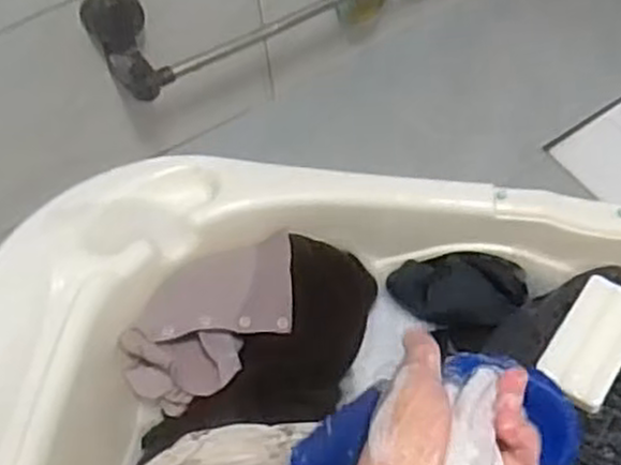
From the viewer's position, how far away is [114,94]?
39.62 inches

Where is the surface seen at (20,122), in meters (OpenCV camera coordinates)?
(-0.319, -0.125, 0.976)

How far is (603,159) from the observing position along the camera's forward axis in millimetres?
1062

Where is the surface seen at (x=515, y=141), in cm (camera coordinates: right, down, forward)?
(28.5, -12.4, 108.9)

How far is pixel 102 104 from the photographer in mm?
1010

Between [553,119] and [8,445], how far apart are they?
2.593ft

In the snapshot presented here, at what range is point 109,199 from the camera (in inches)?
31.57

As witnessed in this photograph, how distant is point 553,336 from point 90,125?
23.75 inches

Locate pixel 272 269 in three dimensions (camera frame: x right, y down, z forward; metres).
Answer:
(-0.030, 0.035, 0.773)

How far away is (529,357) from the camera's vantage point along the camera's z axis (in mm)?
764

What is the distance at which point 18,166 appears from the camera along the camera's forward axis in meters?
1.012

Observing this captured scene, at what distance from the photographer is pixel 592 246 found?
2.678ft

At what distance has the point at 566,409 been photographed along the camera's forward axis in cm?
57.3

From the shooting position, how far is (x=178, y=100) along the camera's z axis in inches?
41.85
